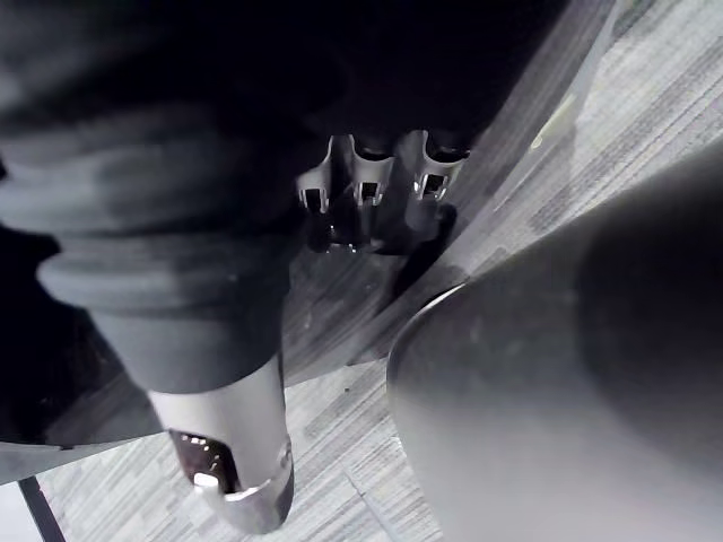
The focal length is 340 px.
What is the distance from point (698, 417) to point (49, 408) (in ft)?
0.711

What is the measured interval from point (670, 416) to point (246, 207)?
0.366 ft

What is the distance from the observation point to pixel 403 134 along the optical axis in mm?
68

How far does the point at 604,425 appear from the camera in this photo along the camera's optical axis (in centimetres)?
9.6

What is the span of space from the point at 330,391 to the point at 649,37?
2.539ft

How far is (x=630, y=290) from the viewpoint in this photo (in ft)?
0.314

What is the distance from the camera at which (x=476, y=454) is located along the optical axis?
127 millimetres

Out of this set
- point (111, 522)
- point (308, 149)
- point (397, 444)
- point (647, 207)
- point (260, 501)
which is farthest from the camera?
point (111, 522)

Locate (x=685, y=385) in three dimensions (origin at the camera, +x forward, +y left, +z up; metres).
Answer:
(0.084, -0.083, -0.025)

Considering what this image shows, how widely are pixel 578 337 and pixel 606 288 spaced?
1.6 cm

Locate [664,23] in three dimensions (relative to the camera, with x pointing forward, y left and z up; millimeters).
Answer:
(472, -446, 372)

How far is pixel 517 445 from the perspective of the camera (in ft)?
0.374

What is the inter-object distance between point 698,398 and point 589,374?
23 mm

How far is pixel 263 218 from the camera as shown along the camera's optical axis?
48 millimetres

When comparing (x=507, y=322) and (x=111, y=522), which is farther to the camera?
(x=111, y=522)

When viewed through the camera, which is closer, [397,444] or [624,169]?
[624,169]

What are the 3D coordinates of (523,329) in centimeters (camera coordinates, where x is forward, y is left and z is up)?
(11.8, -5.9, -1.5)

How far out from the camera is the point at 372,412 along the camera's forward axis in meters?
0.667

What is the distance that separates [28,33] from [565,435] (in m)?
0.138

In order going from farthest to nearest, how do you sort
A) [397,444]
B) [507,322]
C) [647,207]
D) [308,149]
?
[397,444]
[507,322]
[647,207]
[308,149]

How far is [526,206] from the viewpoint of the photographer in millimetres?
550

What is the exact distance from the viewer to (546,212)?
0.540 m

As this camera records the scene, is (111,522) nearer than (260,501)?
No
